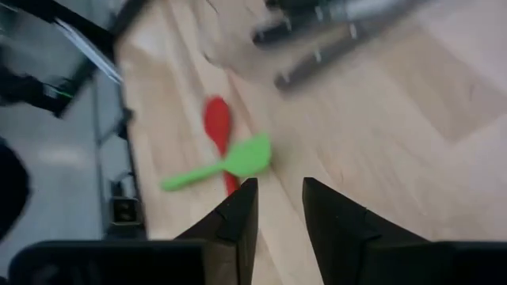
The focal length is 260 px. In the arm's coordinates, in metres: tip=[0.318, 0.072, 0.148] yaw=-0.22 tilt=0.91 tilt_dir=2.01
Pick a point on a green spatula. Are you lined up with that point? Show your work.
Green spatula: at (247, 158)
Where the gripper would land if lowered vertically: (373, 207)
Gap right in the image ≈ -0.117 m
Gap up in the image ≈ 0.056 m
Image right, in the arm's axes = (cos(yaw), sin(yaw)) = (cos(-0.22), sin(-0.22)) = (0.976, -0.218)
Image up, in the arm's axes = (-sin(yaw), cos(yaw)) = (0.218, 0.976)
Move = gap right × image right + gap up × image up = -0.117 × (0.976, -0.218) + 0.056 × (0.218, 0.976) = (-0.102, 0.080) m
Goal = tip + move = (0.318, 0.072) + (-0.102, 0.080) = (0.216, 0.152) m
Distance to move = √((-0.102)² + 0.080²) = 0.130 m
Lined up (within 0.02 m)? 0.130 ≥ 0.02, so no
